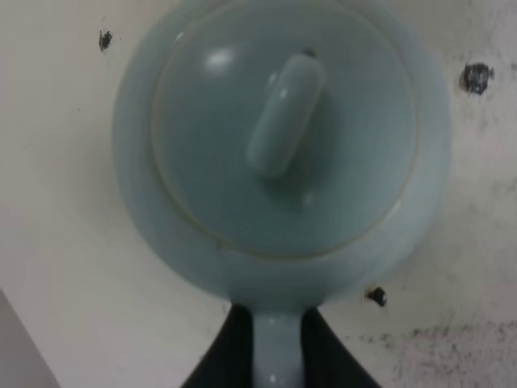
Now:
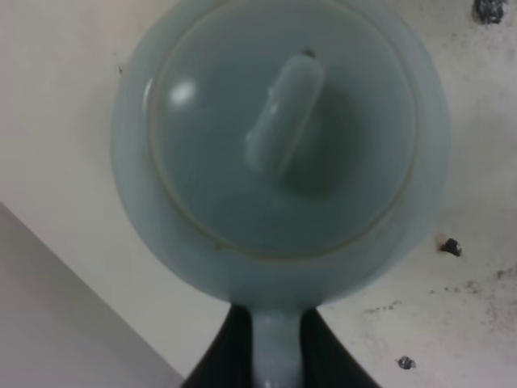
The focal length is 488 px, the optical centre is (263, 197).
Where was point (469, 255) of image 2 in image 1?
[392, 307]
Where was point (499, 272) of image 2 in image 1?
[416, 331]
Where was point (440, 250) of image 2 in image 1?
[367, 297]
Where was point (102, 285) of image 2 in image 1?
out of view
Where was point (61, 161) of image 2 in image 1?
[1, 111]
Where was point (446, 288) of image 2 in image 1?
[361, 337]
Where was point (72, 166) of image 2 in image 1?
[10, 120]
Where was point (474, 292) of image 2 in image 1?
[387, 346]
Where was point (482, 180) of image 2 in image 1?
[425, 237]
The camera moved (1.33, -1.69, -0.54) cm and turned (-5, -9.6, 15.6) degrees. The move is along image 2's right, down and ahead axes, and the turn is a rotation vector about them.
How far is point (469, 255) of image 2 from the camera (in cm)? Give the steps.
Match in image 1: (392, 307)
Lens distortion: small
With the camera's turn undone = (392, 307) rotated by (5, 9.6, -15.6) degrees = (502, 217)
Shift in y = 217 − 255 = -38 px
Pixels from centre = 217 − 197 = 20 px
Depth = (focal length × move down − pixels from centre × move ahead) ÷ shift = (488 × (-1.69) − 20 × (-0.54)) ÷ (-38) = (-824.72 − (-10.8)) ÷ (-38) = -813.92 ÷ (-38) = 21.4 cm
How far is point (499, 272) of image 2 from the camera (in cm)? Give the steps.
Match in image 1: (416, 331)
Lens distortion: small
With the camera's turn undone = (416, 331) rotated by (5, 9.6, -15.6) degrees = (535, 235)
Shift in y = 235 − 272 = -37 px
Pixels from centre = 235 − 197 = 38 px
Depth = (focal length × move down − pixels from centre × move ahead) ÷ shift = (488 × (-1.69) − 38 × (-0.54)) ÷ (-37) = (-824.72 − (-20.52)) ÷ (-37) = -804.2 ÷ (-37) = 21.7 cm
